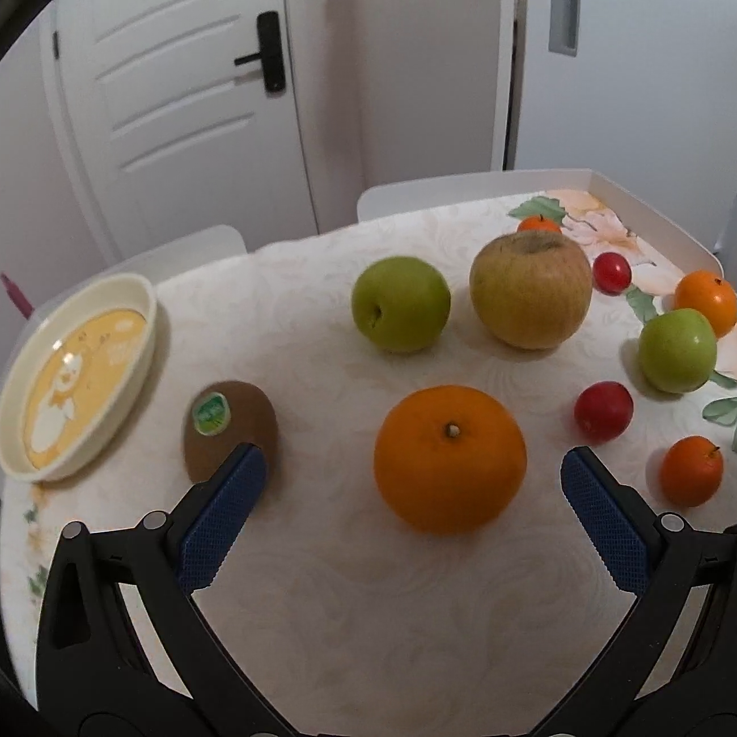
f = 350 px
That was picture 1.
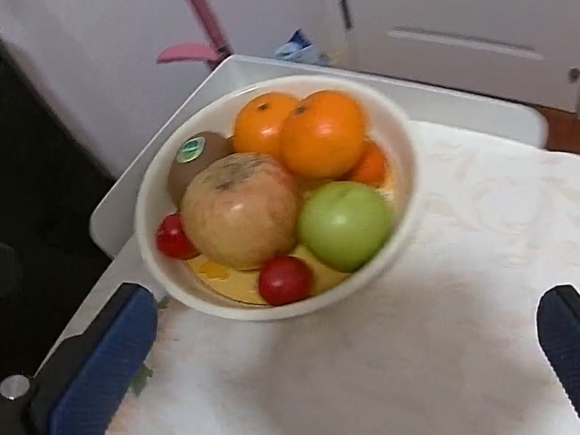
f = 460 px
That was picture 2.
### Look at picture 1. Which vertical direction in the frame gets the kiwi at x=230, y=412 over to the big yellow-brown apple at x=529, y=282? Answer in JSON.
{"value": "up"}

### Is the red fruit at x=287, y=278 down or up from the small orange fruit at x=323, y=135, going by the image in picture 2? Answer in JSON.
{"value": "down"}

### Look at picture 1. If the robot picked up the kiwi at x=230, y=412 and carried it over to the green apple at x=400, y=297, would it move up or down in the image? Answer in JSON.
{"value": "up"}

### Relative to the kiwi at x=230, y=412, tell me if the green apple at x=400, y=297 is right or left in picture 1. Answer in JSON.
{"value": "right"}

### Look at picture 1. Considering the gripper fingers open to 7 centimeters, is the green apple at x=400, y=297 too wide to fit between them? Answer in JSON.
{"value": false}

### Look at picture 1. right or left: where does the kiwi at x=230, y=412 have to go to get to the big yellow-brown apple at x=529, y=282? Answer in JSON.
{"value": "right"}

